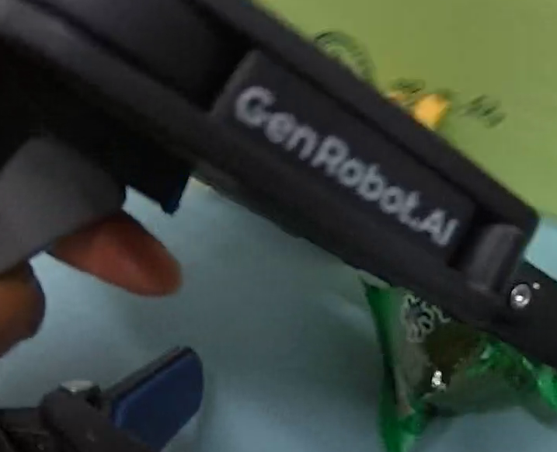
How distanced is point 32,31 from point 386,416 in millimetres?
120

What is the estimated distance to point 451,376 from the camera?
0.436 ft

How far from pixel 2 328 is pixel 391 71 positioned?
16.8 centimetres

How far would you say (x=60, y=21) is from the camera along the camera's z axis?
2.69 inches

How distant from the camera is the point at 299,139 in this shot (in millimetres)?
76

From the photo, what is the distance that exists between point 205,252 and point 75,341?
2.40 inches

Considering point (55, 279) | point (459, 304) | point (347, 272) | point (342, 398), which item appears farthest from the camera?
point (55, 279)

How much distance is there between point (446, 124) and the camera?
0.214 metres

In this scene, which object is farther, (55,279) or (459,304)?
(55,279)

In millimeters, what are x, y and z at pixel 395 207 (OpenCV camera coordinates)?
(17, -3, 82)

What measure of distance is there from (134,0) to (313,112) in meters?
0.028

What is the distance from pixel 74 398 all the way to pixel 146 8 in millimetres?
61

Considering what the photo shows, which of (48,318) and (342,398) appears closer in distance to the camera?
(342,398)

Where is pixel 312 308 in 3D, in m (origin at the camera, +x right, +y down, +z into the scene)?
(0.011, 0.027, 0.191)

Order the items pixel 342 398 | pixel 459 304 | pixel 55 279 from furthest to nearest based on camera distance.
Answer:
pixel 55 279
pixel 342 398
pixel 459 304

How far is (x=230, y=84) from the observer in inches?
2.85

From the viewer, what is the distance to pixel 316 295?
0.639 feet

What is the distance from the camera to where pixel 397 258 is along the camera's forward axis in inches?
3.25

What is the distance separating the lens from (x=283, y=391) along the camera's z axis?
0.166 m

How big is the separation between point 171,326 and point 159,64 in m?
0.137

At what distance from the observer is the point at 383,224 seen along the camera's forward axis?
0.082 m

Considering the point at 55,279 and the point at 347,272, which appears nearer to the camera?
the point at 347,272

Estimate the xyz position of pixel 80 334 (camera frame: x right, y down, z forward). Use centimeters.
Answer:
(-7.3, 3.8, 19.9)
